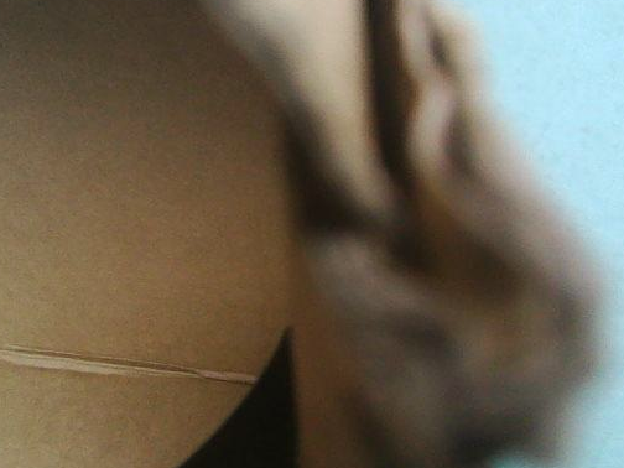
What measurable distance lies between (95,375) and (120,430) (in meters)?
0.02

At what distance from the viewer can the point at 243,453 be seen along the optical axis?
0.253 ft

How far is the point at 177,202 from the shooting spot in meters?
0.22

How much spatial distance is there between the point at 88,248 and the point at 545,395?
165 millimetres

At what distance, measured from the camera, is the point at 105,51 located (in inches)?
9.26

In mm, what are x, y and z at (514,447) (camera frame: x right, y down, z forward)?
(65, 69, 200)

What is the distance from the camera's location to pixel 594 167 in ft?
0.69

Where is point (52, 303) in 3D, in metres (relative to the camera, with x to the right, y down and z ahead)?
(-0.092, 0.025, 0.222)

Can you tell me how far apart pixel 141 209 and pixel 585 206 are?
0.511ft

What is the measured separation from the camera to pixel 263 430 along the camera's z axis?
8.3cm

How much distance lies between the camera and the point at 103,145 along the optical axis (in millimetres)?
229

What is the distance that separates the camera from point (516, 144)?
0.707ft

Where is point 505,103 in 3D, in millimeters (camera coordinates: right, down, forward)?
(70, -47, 219)

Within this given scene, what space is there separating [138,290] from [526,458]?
14.1cm

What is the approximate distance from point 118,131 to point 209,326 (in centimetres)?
8.1

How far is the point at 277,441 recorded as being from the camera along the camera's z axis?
80 mm

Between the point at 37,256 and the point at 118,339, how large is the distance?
0.04 m

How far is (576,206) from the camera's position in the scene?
0.21 m
